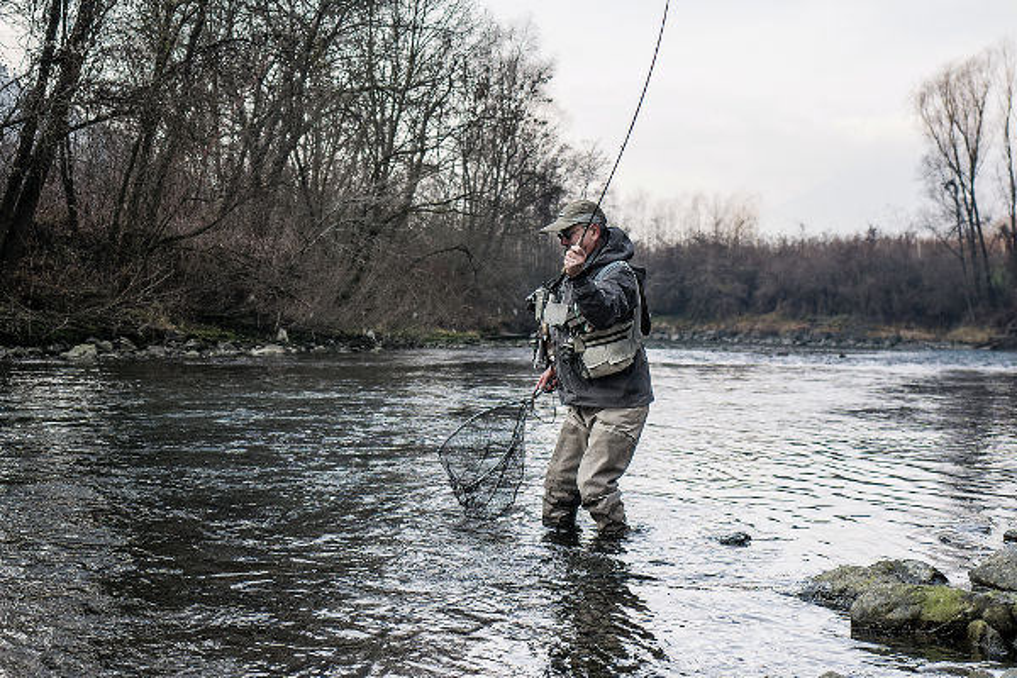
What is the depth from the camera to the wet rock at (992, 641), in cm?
428.5
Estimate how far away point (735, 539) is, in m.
6.164
